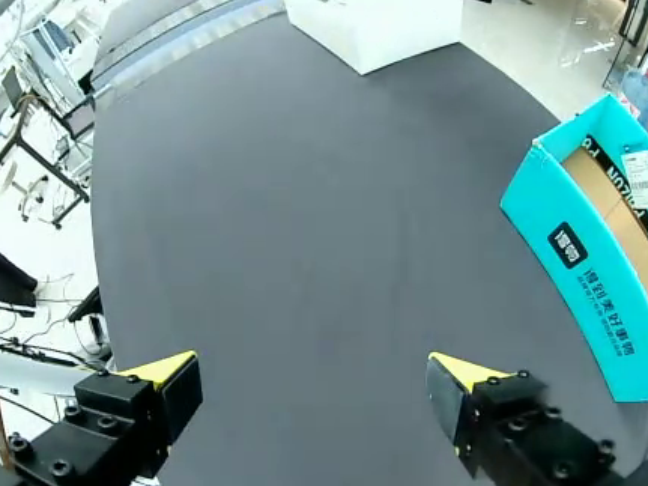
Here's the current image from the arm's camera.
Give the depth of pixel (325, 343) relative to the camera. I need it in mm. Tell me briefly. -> Estimated at 406 millimeters.
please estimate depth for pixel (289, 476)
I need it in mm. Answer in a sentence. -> The camera is 336 millimeters from pixel (289, 476).
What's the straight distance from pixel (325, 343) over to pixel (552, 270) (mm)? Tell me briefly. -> 351 millimeters or so.
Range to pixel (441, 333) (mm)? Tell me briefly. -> Roughly 389 millimeters.
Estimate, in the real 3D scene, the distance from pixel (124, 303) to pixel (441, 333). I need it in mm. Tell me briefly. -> Straight line: 519 millimeters.
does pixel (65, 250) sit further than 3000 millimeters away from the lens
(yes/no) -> No
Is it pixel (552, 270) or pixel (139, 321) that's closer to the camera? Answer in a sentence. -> That's pixel (552, 270).
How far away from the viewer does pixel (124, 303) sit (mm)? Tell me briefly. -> Close to 473 millimeters.
